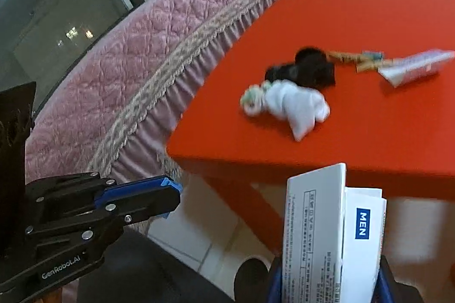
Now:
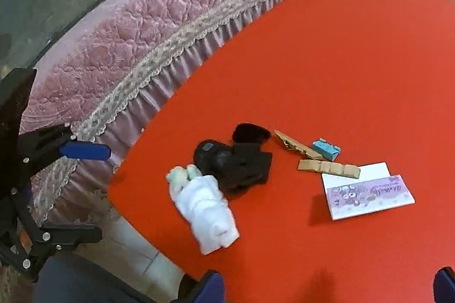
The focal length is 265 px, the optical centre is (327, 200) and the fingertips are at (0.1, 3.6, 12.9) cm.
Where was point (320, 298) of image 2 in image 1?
[414, 138]
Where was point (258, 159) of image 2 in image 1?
[326, 63]
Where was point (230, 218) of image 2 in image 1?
[320, 95]
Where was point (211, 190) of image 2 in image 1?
[293, 85]
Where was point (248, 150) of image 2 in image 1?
[315, 58]
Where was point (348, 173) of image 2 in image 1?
[398, 64]
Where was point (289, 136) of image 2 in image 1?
[342, 52]
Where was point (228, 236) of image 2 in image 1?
[322, 109]
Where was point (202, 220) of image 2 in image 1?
[296, 99]
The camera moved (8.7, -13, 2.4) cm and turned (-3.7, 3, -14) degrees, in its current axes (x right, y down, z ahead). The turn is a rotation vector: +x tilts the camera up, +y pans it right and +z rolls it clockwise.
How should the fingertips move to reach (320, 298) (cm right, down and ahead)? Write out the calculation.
Match in image 1: (414, 138)
Lens distortion: small
With the camera's turn undone = (414, 138) rotated by (3.7, -3, 14) degrees = (415, 142)
Parallax in y = 142 − 298 = -156 px
Pixels from centre = 142 − 200 = -58 px
Depth = (focal length × move down − pixels from centre × move ahead) ÷ parallax = (265 × (-13) − (-58) × 2.4) ÷ (-156) = (-3445 − (-139.2)) ÷ (-156) = -3305.8 ÷ (-156) = 21.2 cm
Right of the camera ≈ -0.5 cm
Down from the camera ≈ 8.3 cm
From the fingertips = (right, down, depth) − fingertips = (-0.5, 8.3, 21.2) − (0.1, 3.6, 12.9) = (-0.6, 4.7, 8.3) cm
Would closing now pinch that exact spot? no
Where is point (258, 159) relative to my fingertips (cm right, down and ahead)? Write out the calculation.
Match in image 1: (326, 63)
Lens distortion: too large to triangulate
Estimated depth ≈ 23.3 cm
Right of the camera ≈ -6.2 cm
Down from the camera ≈ -3.7 cm
From the fingertips = (right, down, depth) − fingertips = (-6.2, -3.7, 23.3) − (0.1, 3.6, 12.9) = (-6.3, -7.3, 10.4) cm
Would closing now pinch that exact spot? no
